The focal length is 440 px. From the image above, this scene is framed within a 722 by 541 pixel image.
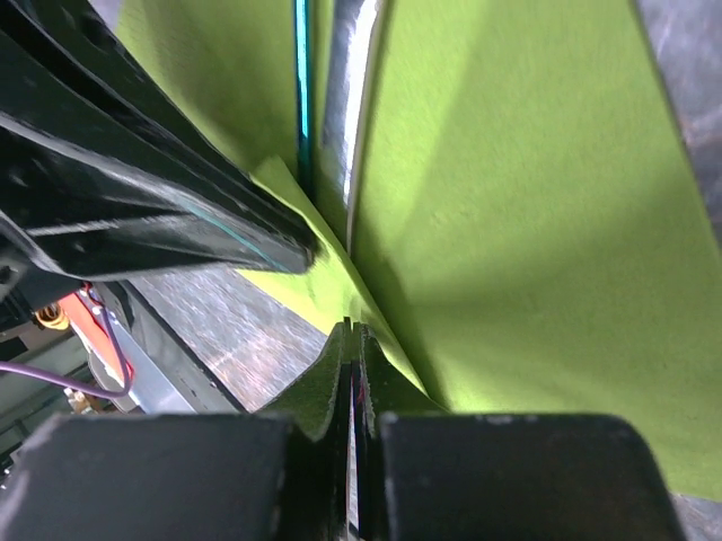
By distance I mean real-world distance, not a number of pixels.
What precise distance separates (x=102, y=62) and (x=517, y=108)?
9.9 centimetres

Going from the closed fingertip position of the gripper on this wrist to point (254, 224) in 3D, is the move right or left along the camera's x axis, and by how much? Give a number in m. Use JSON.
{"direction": "left", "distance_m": 0.027}

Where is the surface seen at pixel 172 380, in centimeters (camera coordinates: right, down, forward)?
(-20.1, 11.7, 47.2)

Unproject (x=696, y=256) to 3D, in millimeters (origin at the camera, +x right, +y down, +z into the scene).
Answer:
(61, -3, 79)

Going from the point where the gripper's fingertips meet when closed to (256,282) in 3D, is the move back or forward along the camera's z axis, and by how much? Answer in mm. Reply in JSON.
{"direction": "forward", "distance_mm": 50}

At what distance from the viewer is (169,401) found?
0.556 metres

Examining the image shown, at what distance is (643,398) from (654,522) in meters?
0.085

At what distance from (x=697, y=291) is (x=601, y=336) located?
0.075 feet

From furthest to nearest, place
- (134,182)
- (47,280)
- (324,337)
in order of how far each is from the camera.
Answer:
(47,280) → (324,337) → (134,182)

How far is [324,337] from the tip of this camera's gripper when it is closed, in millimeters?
46

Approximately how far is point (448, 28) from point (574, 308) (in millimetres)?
67

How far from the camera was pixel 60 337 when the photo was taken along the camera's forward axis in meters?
4.743

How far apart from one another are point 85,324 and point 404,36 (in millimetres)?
810

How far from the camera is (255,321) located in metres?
0.236

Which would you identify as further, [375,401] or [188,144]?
[188,144]

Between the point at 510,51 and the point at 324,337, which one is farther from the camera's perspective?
the point at 324,337

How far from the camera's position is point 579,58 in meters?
0.076

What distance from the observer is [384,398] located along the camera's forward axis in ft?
0.278

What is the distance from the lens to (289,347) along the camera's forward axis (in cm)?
22.5

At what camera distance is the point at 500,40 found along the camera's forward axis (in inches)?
3.26

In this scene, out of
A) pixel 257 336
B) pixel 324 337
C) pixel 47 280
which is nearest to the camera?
pixel 324 337

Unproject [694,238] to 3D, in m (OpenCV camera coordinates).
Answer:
(0.060, -0.006, 0.078)

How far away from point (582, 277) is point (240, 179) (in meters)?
0.092

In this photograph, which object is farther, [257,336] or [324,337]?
[257,336]

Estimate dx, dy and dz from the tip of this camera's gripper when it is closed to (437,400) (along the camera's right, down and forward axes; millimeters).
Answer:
(30, 25, 7)

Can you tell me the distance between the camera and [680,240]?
0.260ft

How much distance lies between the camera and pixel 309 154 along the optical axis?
0.432ft
